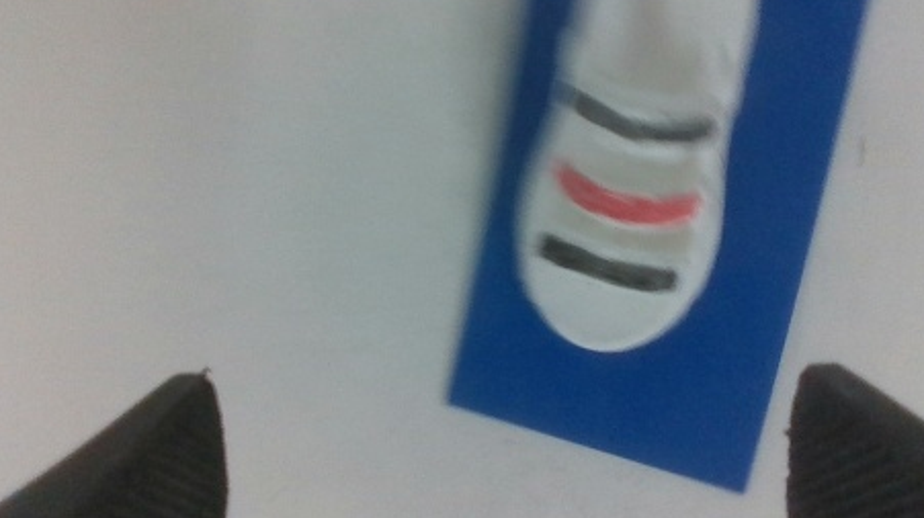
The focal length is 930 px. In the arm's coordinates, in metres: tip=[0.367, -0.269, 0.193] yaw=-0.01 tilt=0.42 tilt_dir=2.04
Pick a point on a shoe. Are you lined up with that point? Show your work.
Shoe: pixel (623, 187)
Spot straight below the gripper: (605, 296)
Offset right in the image ≈ 0.008 m
Offset up in the image ≈ 0.031 m
Image right, in the arm's axes = (cos(yaw), sin(yaw)) = (cos(-0.01), sin(-0.01)) = (1.000, -0.010)
Image up, in the arm's axes = (-sin(yaw), cos(yaw)) = (0.010, 1.000)
Move = offset right · image right + offset up · image up = 0.008 · (1.000, -0.010) + 0.031 · (0.010, 1.000) = (0.008, 0.031) m
New position = tip + move = (0.367, -0.269) + (0.008, 0.031) = (0.375, -0.238) m
Distance to move = √(0.008² + 0.031²) = 0.032 m
Lined up (within 0.02 m)? 0.032 ≥ 0.02, so no
